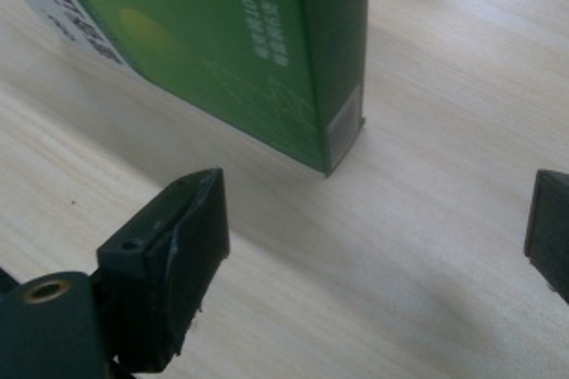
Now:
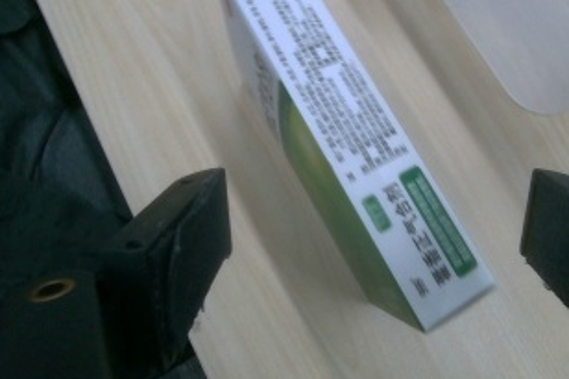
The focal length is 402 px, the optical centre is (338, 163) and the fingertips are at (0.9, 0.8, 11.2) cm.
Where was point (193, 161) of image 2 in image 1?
[25, 139]
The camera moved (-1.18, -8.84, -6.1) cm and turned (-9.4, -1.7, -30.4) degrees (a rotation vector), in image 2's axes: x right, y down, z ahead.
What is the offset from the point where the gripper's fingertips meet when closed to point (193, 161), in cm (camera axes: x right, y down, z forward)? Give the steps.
In image 1: (25, 139)
Lens distortion: small
Corrected for the turn = (25, 139) rotated by (9.4, 1.7, 30.4) degrees = (100, -84)
Disparity in y = -84 − 161 = -245 px
Pixels from centre = -84 − 163 = -247 px
Depth = (focal length × move down − pixels from centre × move ahead) / disparity = (402 × (-8.84) − (-247) × (-6.1)) / (-245) = (-3553.68 − 1506.7) / (-245) = -5060.38 / (-245) = 20.7 cm
Right of the camera = (x − centre x) × depth / focal length = (193 − 338) × 20.7 / 402 = -7.5 cm
Down from the camera = (y − centre y) × depth / focal length = (161 − 163) × 20.7 / 402 = -0.1 cm
From the fingertips = (right, down, depth) − fingertips = (-7.5, -0.1, 20.7) − (0.9, 0.8, 11.2) = (-8.4, -0.9, 9.5) cm
Between the fingers? no
